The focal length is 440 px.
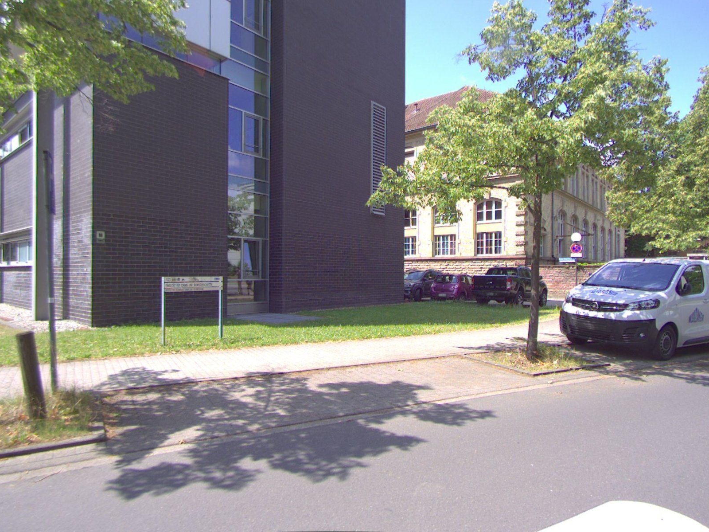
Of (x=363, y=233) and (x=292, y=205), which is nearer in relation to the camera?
(x=292, y=205)

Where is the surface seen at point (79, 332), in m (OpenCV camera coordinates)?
(-5.71, 1.32, 8.79)

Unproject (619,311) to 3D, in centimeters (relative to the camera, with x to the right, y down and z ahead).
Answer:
(496, 82, 844)

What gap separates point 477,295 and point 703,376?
1261 centimetres

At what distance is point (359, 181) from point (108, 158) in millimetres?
10103

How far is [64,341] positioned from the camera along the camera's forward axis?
771cm

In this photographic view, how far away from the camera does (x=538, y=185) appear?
305 inches

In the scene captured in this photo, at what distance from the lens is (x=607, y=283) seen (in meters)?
9.24

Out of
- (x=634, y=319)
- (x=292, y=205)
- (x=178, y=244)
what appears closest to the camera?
(x=634, y=319)

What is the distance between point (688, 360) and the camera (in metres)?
8.25

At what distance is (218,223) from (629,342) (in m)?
10.6

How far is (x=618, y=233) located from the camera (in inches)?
2404

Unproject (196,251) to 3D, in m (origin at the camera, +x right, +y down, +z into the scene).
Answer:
(-4.59, -0.42, 12.42)

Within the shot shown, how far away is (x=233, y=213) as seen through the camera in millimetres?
16555

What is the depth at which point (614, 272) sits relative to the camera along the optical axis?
10679mm

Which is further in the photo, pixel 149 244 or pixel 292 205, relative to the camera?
pixel 292 205

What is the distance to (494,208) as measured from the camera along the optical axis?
3714 centimetres

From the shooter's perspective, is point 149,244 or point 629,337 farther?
point 149,244

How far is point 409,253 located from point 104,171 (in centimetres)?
2831

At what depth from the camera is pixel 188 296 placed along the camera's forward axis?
483 inches

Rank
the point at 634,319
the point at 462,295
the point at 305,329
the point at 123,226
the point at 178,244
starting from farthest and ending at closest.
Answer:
the point at 462,295
the point at 178,244
the point at 123,226
the point at 305,329
the point at 634,319

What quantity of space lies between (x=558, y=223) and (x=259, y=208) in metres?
32.4

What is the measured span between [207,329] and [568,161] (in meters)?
7.87
